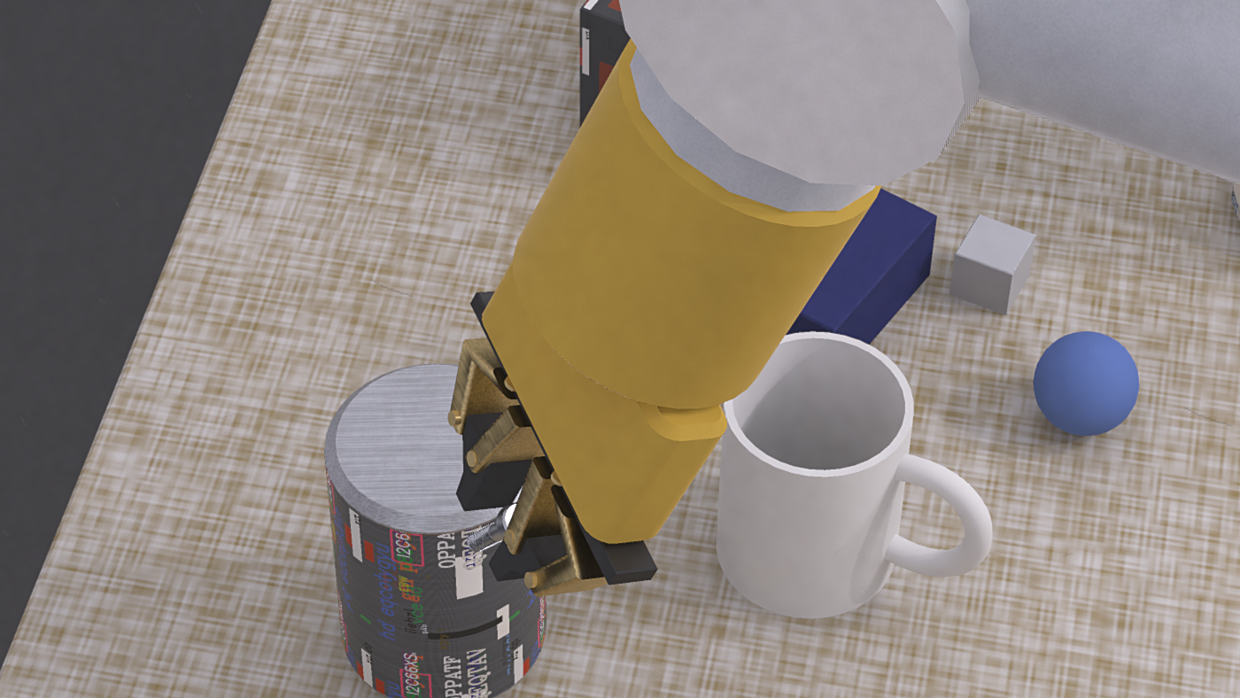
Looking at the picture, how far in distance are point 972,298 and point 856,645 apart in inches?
6.90

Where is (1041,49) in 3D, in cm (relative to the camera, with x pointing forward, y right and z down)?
(69.8, 9.3, -6.6)

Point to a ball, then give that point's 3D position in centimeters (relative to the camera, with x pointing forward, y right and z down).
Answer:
(1086, 383), at (118.3, 17.4, 1.3)

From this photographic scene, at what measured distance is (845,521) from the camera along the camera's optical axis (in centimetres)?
111.3

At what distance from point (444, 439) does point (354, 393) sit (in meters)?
0.038

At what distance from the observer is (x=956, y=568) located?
44.54 inches

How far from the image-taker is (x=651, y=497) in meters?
0.852

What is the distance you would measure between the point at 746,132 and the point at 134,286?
1.563 meters

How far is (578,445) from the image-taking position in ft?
2.831

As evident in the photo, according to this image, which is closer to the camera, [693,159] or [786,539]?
[693,159]

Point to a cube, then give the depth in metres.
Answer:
(992, 264), 1.237 metres

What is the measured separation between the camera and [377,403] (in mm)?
1075

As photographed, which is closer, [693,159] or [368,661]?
[693,159]

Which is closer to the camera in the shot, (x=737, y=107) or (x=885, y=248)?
(x=737, y=107)

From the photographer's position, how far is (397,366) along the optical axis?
123.1 centimetres

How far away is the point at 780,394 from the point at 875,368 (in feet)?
0.133

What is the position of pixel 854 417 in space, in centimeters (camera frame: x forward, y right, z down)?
(116.0, 8.6, 2.5)

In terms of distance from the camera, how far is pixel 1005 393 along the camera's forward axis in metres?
1.225

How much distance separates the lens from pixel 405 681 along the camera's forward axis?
1.110 m
